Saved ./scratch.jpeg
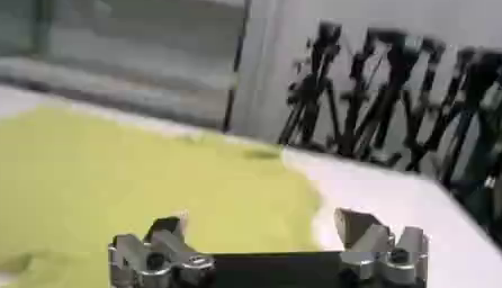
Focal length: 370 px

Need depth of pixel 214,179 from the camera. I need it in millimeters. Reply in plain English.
In camera coordinates, pixel 214,179 has a depth of 505 mm.
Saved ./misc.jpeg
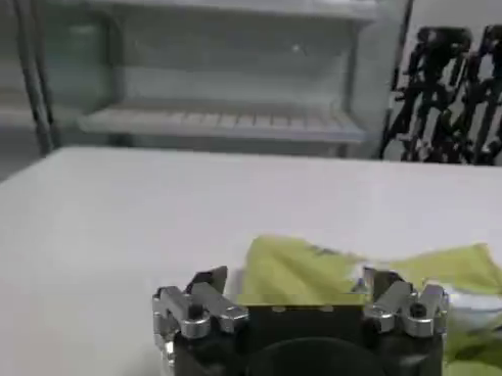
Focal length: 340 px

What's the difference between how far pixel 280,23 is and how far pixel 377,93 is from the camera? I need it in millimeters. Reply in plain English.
The depth offset of pixel 280,23 relative to pixel 377,93 is 283 mm.
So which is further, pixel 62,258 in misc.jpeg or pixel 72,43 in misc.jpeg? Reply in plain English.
Between pixel 62,258 in misc.jpeg and pixel 72,43 in misc.jpeg, the object deeper in the scene is pixel 72,43 in misc.jpeg.
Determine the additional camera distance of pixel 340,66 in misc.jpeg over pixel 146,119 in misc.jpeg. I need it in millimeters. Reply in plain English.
Depth-wise, pixel 340,66 in misc.jpeg exceeds pixel 146,119 in misc.jpeg by 245 mm.
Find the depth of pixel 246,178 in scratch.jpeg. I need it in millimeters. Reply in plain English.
From the lens, pixel 246,178 in scratch.jpeg is about 526 mm away.
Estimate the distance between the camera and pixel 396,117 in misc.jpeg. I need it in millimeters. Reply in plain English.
Along the camera's viewing axis, pixel 396,117 in misc.jpeg is 1332 mm out.
